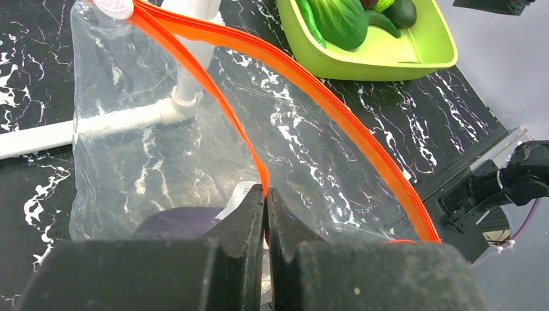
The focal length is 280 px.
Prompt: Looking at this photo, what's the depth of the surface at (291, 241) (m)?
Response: ~0.08 metres

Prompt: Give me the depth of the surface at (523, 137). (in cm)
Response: ~66 centimetres

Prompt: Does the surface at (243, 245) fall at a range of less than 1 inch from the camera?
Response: Nope

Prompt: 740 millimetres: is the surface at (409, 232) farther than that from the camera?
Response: Nope

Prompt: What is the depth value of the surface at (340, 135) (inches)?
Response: ~18 inches

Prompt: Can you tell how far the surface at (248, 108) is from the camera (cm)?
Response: ~43 centimetres

